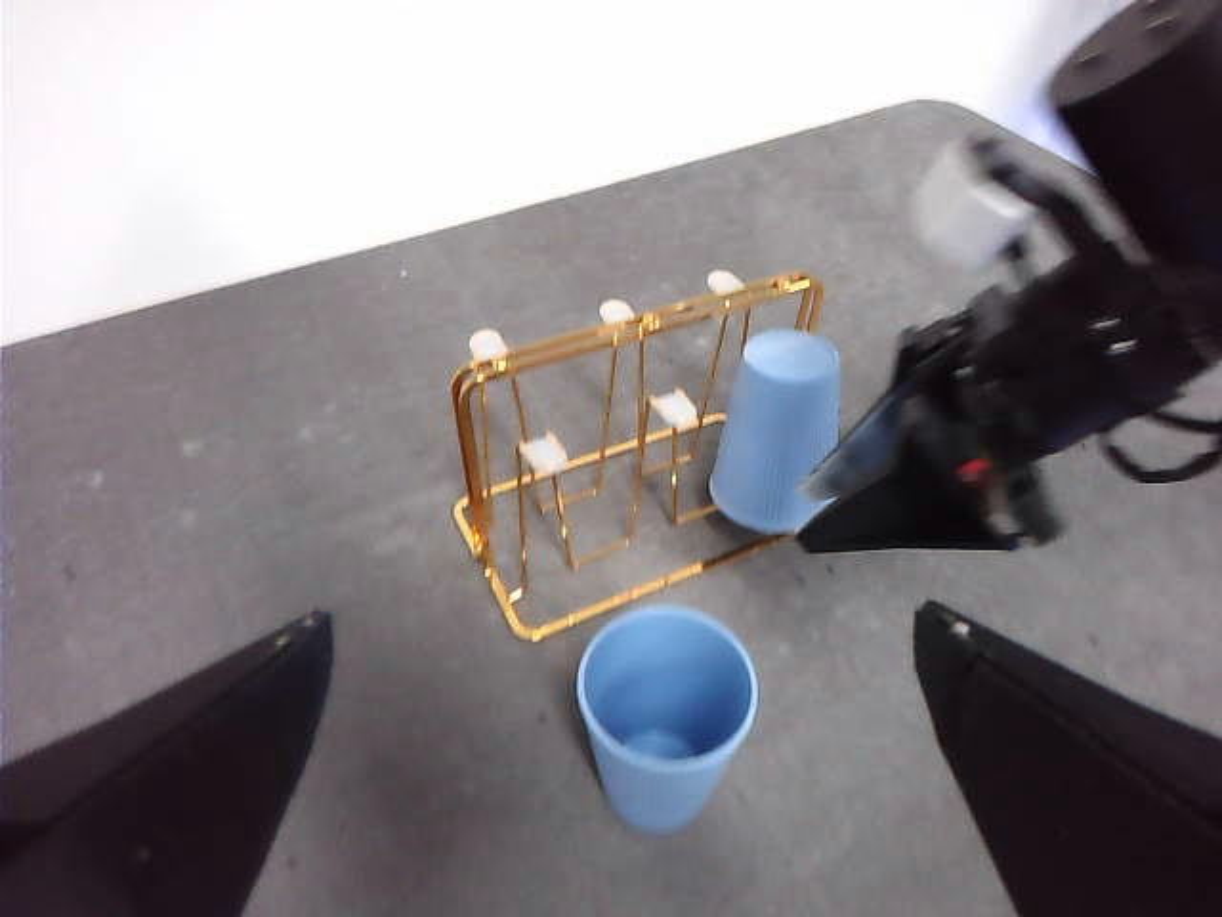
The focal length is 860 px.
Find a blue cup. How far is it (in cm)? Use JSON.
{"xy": [669, 688], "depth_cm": 46.2}
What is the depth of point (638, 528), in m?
0.601
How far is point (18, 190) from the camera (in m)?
0.646
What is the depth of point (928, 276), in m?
0.814
